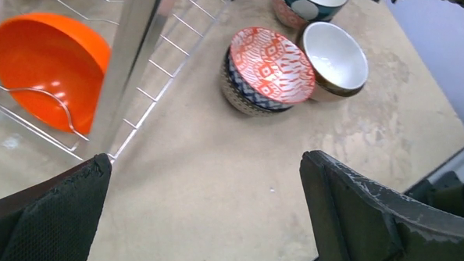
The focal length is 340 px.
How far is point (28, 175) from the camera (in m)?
0.316
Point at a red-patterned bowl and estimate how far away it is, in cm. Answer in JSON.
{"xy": [271, 62], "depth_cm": 46.6}
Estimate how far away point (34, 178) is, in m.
0.318
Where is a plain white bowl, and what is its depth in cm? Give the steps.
Position in the image: (333, 51)
Edges: (306, 26), (363, 83)
Size in the image = √((363 - 306)² + (83 - 26)²) = 81 px
True size ≈ 11.9 cm
Depth = focal length × true size / size in the image = 340 × 11.9 / 81 = 50.0 cm
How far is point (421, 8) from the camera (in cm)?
74.8
